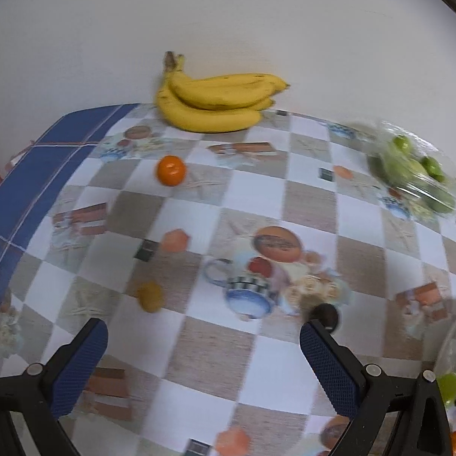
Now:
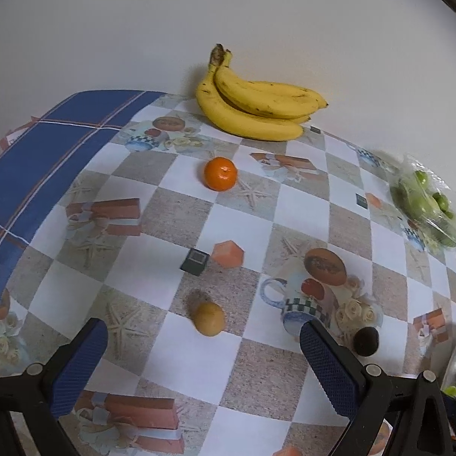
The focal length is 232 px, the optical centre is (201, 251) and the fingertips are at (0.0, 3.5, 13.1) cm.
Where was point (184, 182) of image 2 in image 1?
[143, 183]
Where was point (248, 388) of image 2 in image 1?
[189, 363]
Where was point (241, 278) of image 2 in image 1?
[184, 260]
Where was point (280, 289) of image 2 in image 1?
[224, 269]
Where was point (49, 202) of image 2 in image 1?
[40, 214]
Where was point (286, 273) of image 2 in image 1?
[232, 253]
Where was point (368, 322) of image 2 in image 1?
[330, 299]
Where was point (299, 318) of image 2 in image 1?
[244, 296]
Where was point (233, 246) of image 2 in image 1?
[180, 233]
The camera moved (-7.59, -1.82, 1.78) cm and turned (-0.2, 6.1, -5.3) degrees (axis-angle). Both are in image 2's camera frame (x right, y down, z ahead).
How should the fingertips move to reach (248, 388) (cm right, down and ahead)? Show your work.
Same point in image 1: (189, 363)
Lens distortion: too large to triangulate
Depth ≈ 16.1 cm
Right of the camera ≈ 3.7 cm
Down from the camera ≈ 11.0 cm
Offset = (right, down, depth) - fingertips = (3.7, 11.0, 16.1) - (0.0, 3.5, 13.1) = (3.7, 7.5, 3.0) cm
Between the fingers? no
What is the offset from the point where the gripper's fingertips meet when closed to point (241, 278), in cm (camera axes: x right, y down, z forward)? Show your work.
Same point in image 1: (184, 260)
Lens distortion: small
Corrected for the turn = (184, 260) rotated by (0.2, -6.1, 5.3) degrees = (158, 257)
Shift in x = 158 - 241 = -83 px
Pixels from centre = 158 - 201 = -43 px
Depth = (focal length × move right - pixels from centre × move ahead) / shift = (232 × (-7.59) - (-43) × 1.78) / (-83) = (-1760.88 - (-76.54)) / (-83) = -1684.34 / (-83) = 20.3 cm
Right of the camera = (x - centre x) × depth / focal length = (241 - 201) × 20.3 / 232 = 3.5 cm
Down from the camera = (y - centre y) × depth / focal length = (278 - 251) × 20.3 / 232 = 2.4 cm
Offset = (right, down, depth) - fingertips = (3.5, 2.4, 20.3) - (0.0, 3.5, 13.1) = (3.5, -1.1, 7.2) cm
Between the fingers? no
